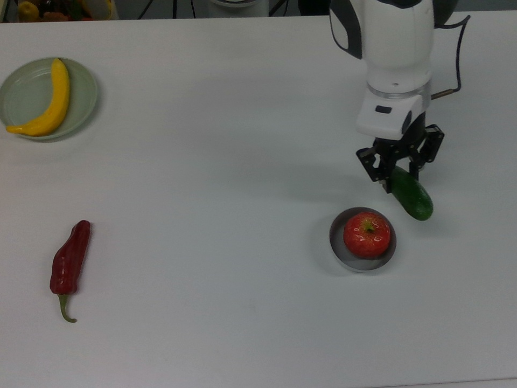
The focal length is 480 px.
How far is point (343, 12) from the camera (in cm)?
64.2
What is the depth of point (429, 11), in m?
0.570
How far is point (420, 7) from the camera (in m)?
0.559
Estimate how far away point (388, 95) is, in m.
0.642
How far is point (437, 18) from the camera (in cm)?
67.1
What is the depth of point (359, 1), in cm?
60.9
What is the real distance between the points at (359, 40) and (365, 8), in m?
0.055
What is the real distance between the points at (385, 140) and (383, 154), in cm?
4.0
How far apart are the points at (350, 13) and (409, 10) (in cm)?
9.9
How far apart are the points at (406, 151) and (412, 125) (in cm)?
7.9
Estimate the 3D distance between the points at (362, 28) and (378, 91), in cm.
8.5
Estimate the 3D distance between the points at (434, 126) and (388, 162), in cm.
9.3
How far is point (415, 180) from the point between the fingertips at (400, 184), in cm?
2.7
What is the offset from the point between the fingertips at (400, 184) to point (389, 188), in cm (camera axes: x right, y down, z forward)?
-2.3, 0.8, -1.7
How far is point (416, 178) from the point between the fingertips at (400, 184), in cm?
3.1
